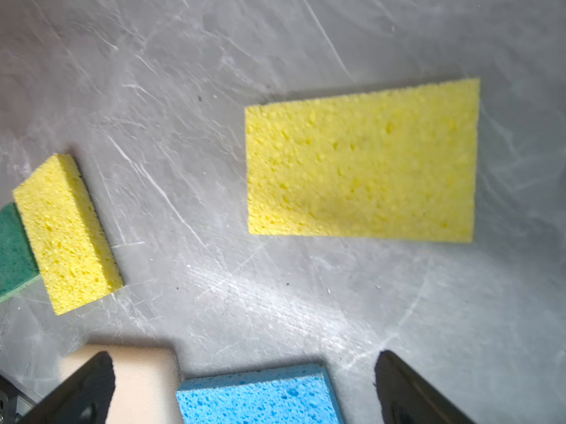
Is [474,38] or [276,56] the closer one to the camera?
[474,38]

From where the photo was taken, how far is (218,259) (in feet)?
0.659

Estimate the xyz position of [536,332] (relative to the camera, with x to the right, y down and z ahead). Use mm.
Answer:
(136, 62, 166)

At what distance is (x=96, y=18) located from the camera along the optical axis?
0.680ft

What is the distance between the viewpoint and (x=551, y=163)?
158 mm

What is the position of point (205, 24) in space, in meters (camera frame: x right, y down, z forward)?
(-0.057, -0.128, 0.189)

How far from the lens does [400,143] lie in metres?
0.160

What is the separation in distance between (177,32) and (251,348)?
232 millimetres

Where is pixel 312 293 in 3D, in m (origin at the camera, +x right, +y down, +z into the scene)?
(0.019, 0.053, 0.189)

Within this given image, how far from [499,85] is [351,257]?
0.377ft

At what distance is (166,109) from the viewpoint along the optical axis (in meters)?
0.200

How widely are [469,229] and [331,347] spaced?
0.349 ft

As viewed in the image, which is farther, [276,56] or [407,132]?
[276,56]

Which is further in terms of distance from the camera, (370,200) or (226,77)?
(226,77)

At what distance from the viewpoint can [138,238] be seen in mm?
215

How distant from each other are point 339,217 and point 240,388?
134mm

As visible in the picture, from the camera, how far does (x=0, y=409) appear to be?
0.262m

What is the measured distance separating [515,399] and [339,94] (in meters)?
0.193

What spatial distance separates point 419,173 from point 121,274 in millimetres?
239

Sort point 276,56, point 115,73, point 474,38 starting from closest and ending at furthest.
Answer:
point 474,38
point 276,56
point 115,73

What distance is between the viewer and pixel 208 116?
0.194 m

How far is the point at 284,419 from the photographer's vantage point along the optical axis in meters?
0.185

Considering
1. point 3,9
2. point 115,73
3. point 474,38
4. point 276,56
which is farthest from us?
point 3,9
